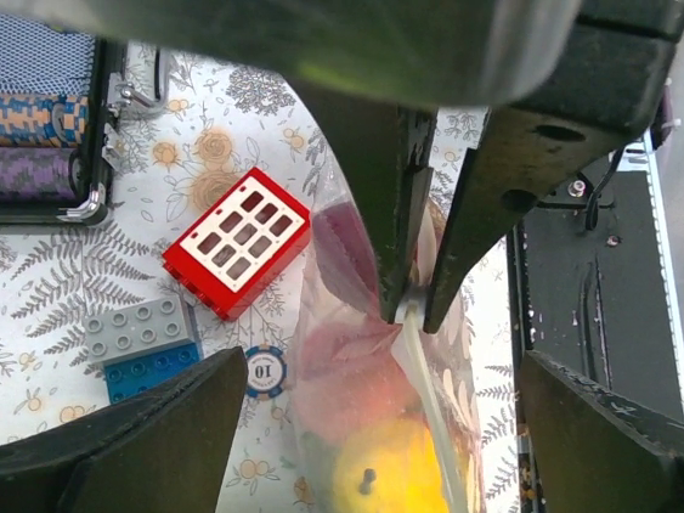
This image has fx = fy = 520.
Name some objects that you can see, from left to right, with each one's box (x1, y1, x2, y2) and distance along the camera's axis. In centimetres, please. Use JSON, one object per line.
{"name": "blue toy brick", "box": [84, 298, 196, 366], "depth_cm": 34.7}
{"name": "red toy block", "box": [163, 168, 311, 321], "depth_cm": 37.9}
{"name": "round poker chip", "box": [245, 344, 287, 400], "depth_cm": 38.5}

